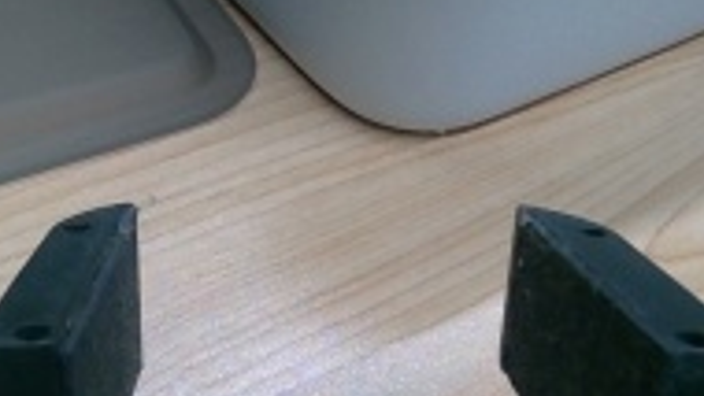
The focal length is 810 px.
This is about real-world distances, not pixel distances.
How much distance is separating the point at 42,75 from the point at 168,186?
4.8 cm

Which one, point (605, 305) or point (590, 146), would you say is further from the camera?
point (590, 146)

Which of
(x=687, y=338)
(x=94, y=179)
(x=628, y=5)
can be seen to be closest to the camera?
(x=687, y=338)

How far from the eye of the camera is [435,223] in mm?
186

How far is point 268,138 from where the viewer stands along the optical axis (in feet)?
0.637

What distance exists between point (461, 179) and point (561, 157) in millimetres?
29

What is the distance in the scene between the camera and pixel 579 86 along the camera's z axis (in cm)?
23.2

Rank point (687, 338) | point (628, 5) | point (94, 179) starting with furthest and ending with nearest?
point (628, 5) > point (94, 179) > point (687, 338)

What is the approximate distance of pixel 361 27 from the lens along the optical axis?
18.2 centimetres

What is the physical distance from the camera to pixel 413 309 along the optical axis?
0.551ft

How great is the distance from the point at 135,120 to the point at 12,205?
0.123 feet

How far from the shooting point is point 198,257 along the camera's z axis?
0.166 meters

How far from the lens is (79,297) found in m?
0.076

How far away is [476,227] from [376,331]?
0.130 ft

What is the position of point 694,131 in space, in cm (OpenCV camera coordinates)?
(9.0, -1.7, 22.7)

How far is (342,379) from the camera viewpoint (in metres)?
0.153

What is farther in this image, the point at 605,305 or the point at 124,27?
the point at 124,27

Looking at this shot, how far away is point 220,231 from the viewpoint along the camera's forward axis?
17.2 centimetres

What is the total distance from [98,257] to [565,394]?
2.08 inches

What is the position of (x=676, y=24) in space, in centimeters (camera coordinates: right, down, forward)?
(8.8, -4.8, 23.7)

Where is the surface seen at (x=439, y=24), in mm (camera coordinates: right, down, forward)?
(18, -37, 178)

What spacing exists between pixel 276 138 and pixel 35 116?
0.057 meters
